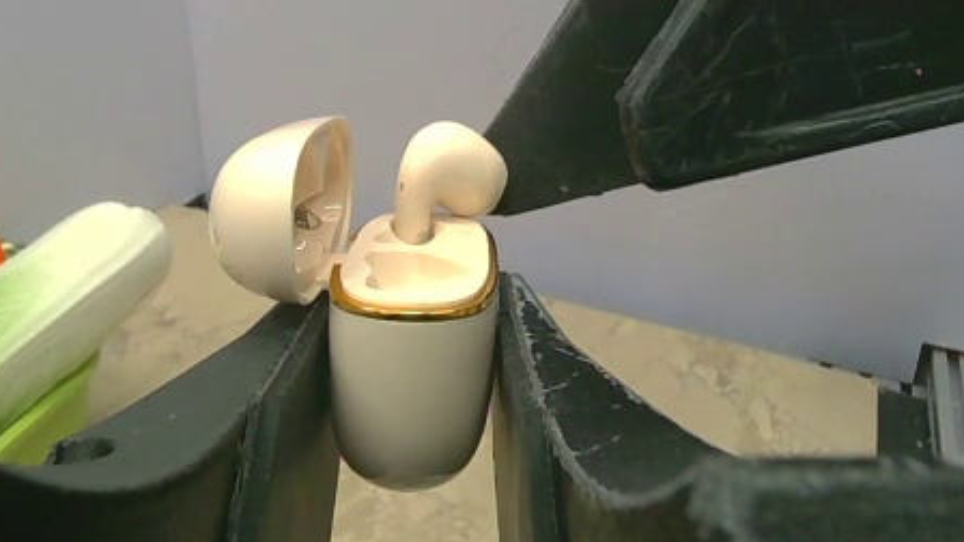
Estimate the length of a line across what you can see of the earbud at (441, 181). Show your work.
True size ~ 1.5 cm
Edges: (417, 131), (457, 214)
Size in the image = sqrt((457 - 417)**2 + (214 - 131)**2) = 92 px
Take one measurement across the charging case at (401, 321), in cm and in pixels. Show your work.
True size ~ 4.9 cm
Edges: (280, 130), (478, 442)
Size in the image = sqrt((478 - 280)**2 + (442 - 130)**2) = 370 px
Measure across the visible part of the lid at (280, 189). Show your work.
True size ~ 2.3 cm
Edges: (280, 127), (280, 300)
Size in the image = 300 - 127 = 173 px
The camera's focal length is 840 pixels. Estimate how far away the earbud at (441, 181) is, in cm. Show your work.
Depth = focal length * true size / size in the image = 840 * 1.5 / 92 = 13.7 cm
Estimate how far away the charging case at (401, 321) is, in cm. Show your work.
Depth = focal length * true size / size in the image = 840 * 4.9 / 370 = 11.1 cm
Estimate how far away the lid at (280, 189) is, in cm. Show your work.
Depth = focal length * true size / size in the image = 840 * 2.3 / 173 = 11.2 cm
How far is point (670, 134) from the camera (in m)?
0.099
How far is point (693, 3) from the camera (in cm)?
10.2
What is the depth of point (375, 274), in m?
0.114
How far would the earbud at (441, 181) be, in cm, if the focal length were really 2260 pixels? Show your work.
Depth = focal length * true size / size in the image = 2260 * 1.5 / 92 = 36.8 cm
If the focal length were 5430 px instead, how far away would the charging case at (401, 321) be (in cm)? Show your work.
Depth = focal length * true size / size in the image = 5430 * 4.9 / 370 = 71.9 cm
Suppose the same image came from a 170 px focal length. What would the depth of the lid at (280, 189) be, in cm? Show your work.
Depth = focal length * true size / size in the image = 170 * 2.3 / 173 = 2.3 cm
